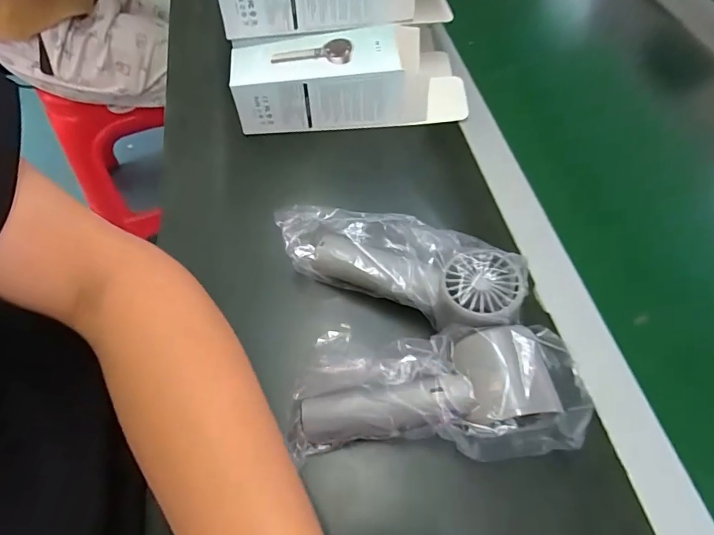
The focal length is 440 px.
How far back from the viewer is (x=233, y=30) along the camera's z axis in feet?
1.405

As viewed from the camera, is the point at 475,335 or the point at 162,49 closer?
the point at 475,335

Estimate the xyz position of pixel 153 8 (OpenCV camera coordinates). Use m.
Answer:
(-0.440, -0.560, 0.948)

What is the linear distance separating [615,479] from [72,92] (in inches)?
41.08

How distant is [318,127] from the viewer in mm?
452

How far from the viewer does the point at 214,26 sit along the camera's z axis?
0.443 metres

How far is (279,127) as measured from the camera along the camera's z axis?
0.454 meters

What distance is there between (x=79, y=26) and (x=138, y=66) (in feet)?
0.368

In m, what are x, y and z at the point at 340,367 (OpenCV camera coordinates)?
(-0.011, 0.064, 0.284)

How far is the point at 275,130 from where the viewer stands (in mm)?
459

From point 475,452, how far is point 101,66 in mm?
937

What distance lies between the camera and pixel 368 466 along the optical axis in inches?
12.22

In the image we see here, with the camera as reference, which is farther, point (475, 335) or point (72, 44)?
point (72, 44)

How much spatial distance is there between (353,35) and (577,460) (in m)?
0.410

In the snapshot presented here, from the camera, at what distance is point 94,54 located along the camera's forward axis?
831 mm

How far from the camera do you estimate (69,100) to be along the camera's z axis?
89.7cm

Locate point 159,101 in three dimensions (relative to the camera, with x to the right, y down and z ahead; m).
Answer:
(-0.420, -0.353, 0.935)

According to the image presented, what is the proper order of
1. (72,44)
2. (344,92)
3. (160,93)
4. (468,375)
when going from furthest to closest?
(160,93)
(72,44)
(344,92)
(468,375)

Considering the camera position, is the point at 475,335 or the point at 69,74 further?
the point at 69,74

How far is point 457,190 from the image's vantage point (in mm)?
531

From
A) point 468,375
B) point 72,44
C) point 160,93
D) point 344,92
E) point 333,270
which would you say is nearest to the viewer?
point 468,375

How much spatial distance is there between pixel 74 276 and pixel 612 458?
12.92 inches
